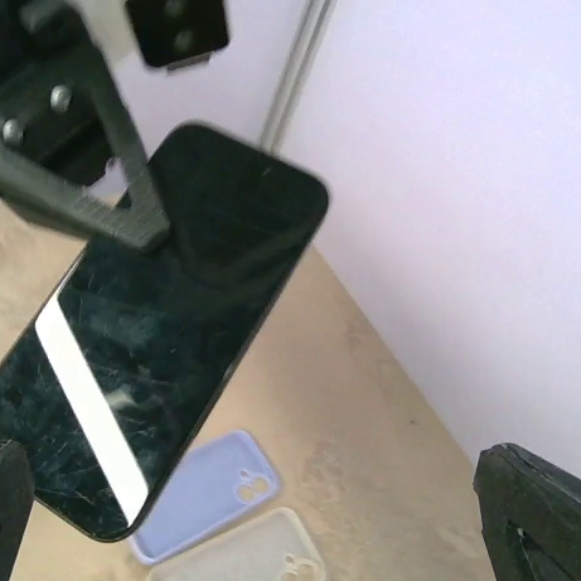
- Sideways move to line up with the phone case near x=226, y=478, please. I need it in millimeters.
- 27 millimeters left
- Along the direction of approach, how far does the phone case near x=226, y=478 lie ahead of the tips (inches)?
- 11.1 inches
